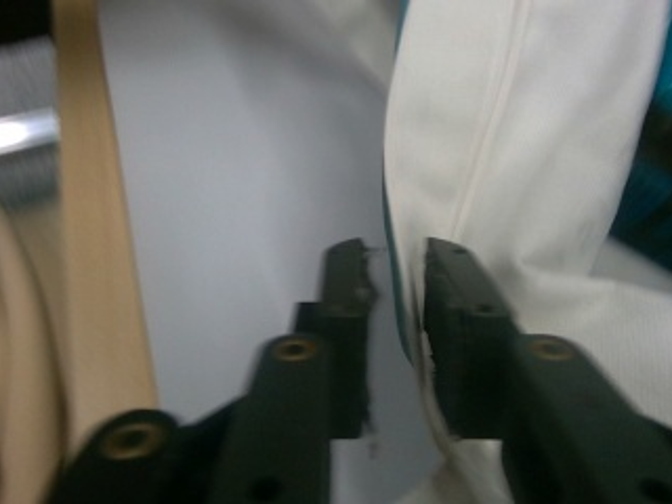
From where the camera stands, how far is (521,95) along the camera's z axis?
13.6 centimetres

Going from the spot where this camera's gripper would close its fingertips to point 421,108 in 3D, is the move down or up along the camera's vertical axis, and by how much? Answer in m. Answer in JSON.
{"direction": "up", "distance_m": 0.047}

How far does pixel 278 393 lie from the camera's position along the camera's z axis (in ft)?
0.201

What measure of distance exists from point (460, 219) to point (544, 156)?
42mm

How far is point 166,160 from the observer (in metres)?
0.225

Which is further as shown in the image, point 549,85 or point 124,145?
point 124,145

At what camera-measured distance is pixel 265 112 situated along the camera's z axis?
0.243 meters

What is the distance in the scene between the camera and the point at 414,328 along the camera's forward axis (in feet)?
0.328

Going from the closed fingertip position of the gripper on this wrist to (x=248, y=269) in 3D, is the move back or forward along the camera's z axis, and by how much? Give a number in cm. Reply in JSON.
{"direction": "forward", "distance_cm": 8.1}

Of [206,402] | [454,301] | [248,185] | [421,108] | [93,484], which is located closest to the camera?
[93,484]

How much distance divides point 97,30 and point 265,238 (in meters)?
0.193

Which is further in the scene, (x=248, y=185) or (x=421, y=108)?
(x=248, y=185)

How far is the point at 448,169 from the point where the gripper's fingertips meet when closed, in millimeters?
37

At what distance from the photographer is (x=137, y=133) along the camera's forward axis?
23.5 cm

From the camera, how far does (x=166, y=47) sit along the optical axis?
27.4 cm

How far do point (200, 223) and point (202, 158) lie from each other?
1.53 inches

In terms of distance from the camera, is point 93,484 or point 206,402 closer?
point 93,484

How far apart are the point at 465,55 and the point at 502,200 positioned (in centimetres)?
4.4

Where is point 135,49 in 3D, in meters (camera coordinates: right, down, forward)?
(-0.118, -0.120, 0.273)

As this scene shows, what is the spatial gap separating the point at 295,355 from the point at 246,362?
0.109 metres

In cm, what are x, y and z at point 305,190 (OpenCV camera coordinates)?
(-1.4, -2.9, 21.5)

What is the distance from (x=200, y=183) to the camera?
0.216 metres

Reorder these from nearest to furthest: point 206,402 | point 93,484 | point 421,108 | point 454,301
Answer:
1. point 93,484
2. point 454,301
3. point 421,108
4. point 206,402

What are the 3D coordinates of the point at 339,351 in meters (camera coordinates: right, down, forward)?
(0.001, 0.017, 0.078)

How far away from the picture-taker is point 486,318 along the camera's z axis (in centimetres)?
7.4

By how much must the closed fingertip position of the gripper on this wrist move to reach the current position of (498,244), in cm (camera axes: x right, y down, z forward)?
(3.5, -0.9, 2.2)

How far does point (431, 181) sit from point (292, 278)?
0.281 ft
